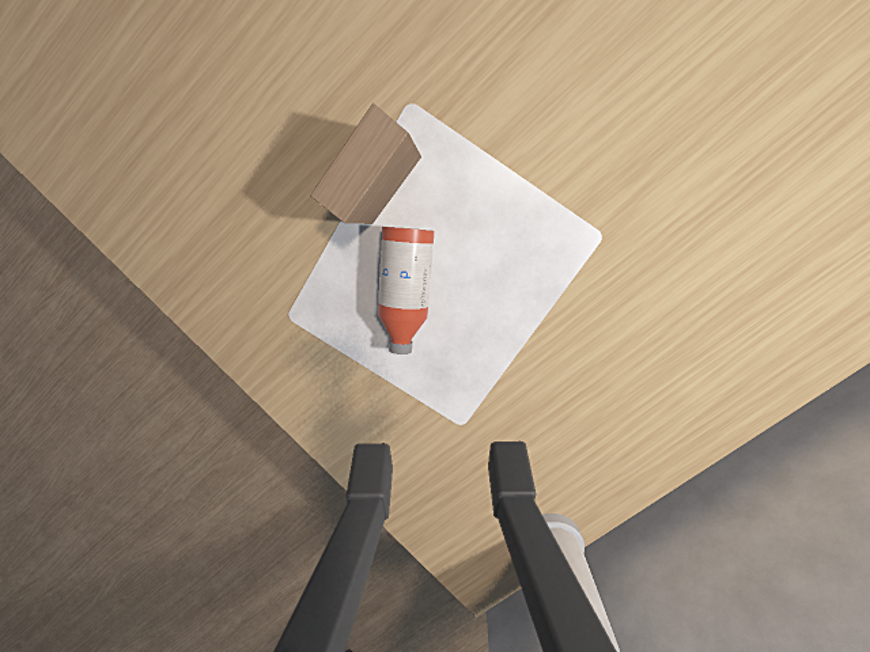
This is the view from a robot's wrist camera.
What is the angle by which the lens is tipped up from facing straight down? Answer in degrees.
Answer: 14
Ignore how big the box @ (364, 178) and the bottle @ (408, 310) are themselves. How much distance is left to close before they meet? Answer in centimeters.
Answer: 1.6
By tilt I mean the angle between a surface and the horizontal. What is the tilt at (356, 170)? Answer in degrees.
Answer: 0
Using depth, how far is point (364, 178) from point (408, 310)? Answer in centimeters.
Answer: 16.1
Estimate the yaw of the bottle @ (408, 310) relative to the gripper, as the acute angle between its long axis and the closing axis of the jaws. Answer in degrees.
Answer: 84
